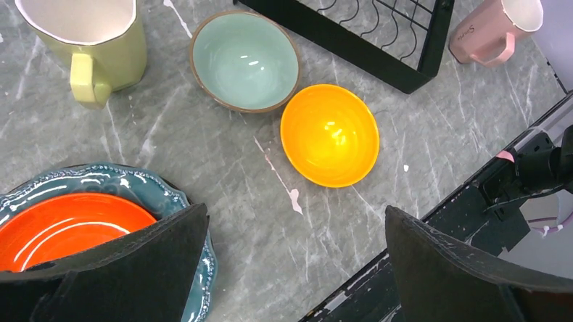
> The yellow mug would end up on which side, right or left, if the picture were turned through 180°?
right
> If the camera swivels sideways, in which direction, right or left, does the teal plate located at (135,184) get centred before it is lost?
left
> Where should a text box go to avoid covering the teal plate located at (135,184), right or left?
right
